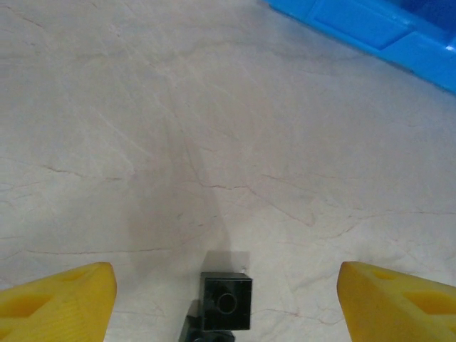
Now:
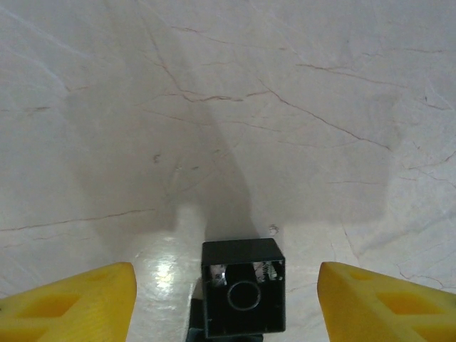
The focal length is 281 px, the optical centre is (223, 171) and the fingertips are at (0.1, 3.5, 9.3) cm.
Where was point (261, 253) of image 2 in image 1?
[238, 276]
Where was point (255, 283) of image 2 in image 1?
[234, 296]
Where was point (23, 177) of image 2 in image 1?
[93, 219]
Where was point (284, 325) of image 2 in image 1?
[249, 326]
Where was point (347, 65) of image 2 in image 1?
[286, 178]
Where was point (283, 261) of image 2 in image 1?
[251, 282]
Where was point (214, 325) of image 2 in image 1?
[207, 323]
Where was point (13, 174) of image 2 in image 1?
[87, 216]
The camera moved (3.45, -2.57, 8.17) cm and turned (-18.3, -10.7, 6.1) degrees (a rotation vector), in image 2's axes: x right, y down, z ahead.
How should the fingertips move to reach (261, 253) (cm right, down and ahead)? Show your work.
Same point in image 1: (238, 276)
Lens distortion: small
Without the rotation = (238, 276) rotated by (18.3, 10.7, -6.1) degrees = (296, 178)
Disparity in y = 178 - 253 = -75 px
Pixels from centre = 178 - 171 = 7 px
Depth = (focal length × move down - pixels from centre × move ahead) / disparity = (281 × (-2.57) - 7 × 8.17) / (-75) = (-722.17 - 57.19) / (-75) = -779.36 / (-75) = 10.4 cm
Right of the camera = (x - centre x) × depth / focal length = (261 - 223) × 10.4 / 281 = 1.4 cm
Down from the camera = (y - centre y) × depth / focal length = (253 - 171) × 10.4 / 281 = 3.0 cm
From the fingertips = (right, down, depth) - fingertips = (1.4, 3.0, 10.4) - (0.1, 3.5, 9.3) = (1.3, -0.5, 1.1) cm
Between the fingers? maybe
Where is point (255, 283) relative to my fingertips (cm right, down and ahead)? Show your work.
Same point in image 1: (234, 296)
Lens distortion: small
Without the rotation = (234, 296) rotated by (18.3, 10.7, -6.1) degrees = (293, 196)
Disparity in y = 196 - 283 = -87 px
Pixels from centre = 196 - 171 = 25 px
Depth = (focal length × move down - pixels from centre × move ahead) / disparity = (281 × (-2.57) - 25 × 8.17) / (-87) = (-722.17 - 204.25) / (-87) = -926.42 / (-87) = 10.6 cm
Right of the camera = (x - centre x) × depth / focal length = (255 - 223) × 10.6 / 281 = 1.2 cm
Down from the camera = (y - centre y) × depth / focal length = (283 - 171) × 10.6 / 281 = 4.2 cm
From the fingertips = (right, down, depth) - fingertips = (1.2, 4.2, 10.6) - (0.1, 3.5, 9.3) = (1.1, 0.7, 1.3) cm
Between the fingers? maybe
